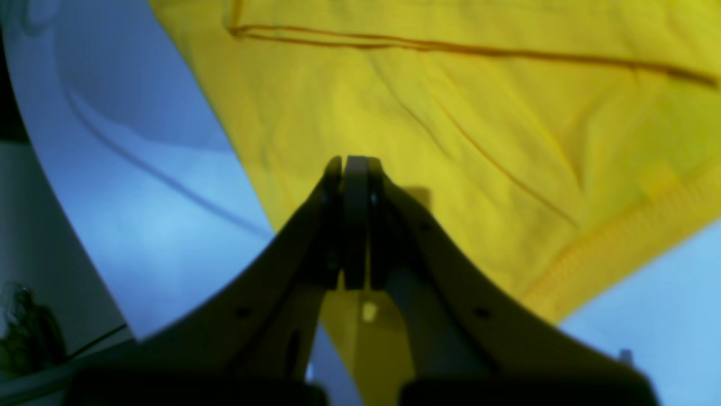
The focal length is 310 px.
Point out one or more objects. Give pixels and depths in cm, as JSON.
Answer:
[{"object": "yellow cloth", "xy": [450, 113], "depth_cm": 11.4}]

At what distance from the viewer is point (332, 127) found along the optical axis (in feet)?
0.435

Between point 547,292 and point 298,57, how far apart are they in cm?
13.7

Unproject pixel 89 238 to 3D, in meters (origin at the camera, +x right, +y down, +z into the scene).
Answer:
(-0.182, 0.024, 0.204)

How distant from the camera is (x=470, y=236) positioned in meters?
0.112

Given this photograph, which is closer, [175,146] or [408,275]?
[408,275]

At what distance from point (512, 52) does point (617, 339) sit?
0.100 metres

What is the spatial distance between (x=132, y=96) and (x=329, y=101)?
140 mm

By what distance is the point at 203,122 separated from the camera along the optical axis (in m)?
0.165

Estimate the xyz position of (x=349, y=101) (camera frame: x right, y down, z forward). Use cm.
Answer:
(-0.5, -4.3, 13.0)

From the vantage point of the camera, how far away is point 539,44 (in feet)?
0.331

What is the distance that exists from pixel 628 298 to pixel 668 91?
0.064 m

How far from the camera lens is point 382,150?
12.5cm

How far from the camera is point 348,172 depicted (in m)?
0.099

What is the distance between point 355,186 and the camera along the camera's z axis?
94 mm

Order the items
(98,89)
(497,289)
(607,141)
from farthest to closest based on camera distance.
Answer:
(98,89) → (607,141) → (497,289)

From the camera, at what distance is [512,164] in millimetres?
107

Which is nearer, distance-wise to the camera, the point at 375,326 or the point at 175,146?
the point at 375,326
